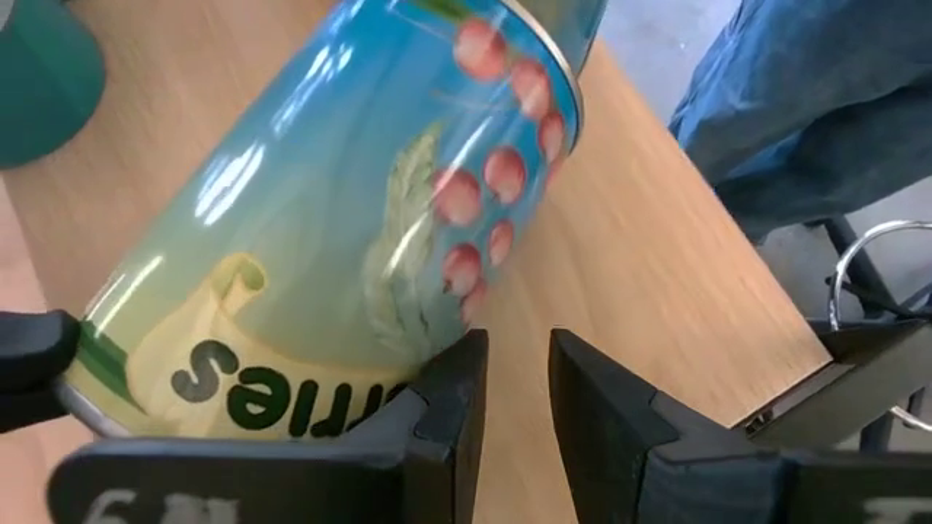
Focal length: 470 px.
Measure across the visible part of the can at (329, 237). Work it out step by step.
Actual span ≈ 5.6 cm
Edge pixels: (218, 146), (454, 341)
Span in the image = sqrt((454 - 218)^2 + (341 - 146)^2) = 306 px
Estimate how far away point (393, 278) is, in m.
0.082
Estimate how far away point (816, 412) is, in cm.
10.6
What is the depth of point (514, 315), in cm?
14.0
